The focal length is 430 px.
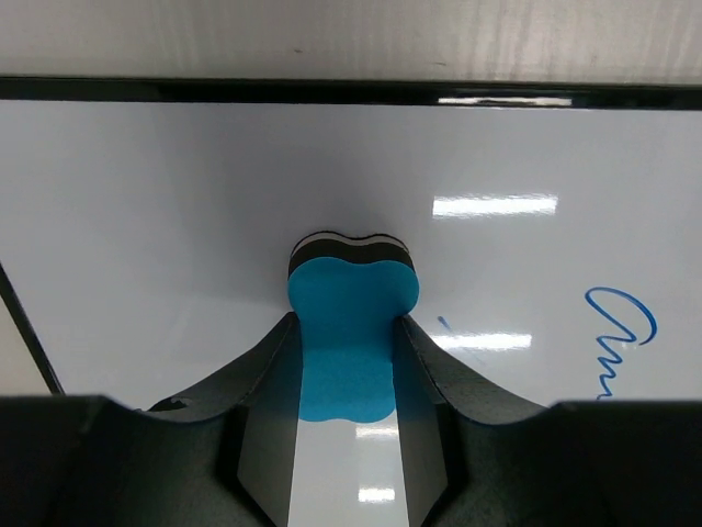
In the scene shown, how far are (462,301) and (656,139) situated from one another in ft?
0.257

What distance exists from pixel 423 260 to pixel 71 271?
5.15 inches

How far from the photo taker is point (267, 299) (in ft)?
0.537

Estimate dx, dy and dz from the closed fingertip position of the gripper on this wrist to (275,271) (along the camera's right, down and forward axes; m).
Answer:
(-0.026, -0.017, 0.007)

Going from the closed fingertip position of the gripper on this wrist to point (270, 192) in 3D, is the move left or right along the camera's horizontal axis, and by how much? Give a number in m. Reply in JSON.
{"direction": "left", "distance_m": 0.026}

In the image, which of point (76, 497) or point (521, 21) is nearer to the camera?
point (76, 497)

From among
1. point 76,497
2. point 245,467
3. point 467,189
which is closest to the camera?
point 76,497

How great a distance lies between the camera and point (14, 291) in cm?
16.4

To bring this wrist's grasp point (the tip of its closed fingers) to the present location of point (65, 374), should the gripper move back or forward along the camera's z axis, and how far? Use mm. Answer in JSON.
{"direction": "forward", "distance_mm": 38}

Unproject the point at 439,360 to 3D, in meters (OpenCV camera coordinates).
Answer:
(0.020, 0.021, 0.098)

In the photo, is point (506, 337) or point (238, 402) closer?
point (238, 402)

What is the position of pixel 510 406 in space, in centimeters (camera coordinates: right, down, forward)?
(2.6, 2.2, 7.0)

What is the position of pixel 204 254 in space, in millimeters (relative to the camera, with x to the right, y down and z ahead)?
(-54, -6, 155)

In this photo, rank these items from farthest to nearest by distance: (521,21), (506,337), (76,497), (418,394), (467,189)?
(506,337) > (467,189) > (521,21) > (418,394) > (76,497)

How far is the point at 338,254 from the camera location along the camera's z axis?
12.4 centimetres

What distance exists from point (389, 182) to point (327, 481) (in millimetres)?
165

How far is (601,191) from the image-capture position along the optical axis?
0.136m

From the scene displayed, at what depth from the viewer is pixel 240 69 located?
4.75 inches

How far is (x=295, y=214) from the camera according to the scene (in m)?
0.145

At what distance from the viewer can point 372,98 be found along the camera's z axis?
0.122m

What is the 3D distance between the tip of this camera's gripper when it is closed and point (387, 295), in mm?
27

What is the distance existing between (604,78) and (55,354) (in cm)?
22.6

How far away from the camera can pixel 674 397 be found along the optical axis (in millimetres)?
179

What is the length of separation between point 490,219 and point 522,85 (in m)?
0.042

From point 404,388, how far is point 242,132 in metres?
0.089

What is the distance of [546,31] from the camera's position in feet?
0.378

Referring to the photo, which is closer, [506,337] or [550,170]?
[550,170]
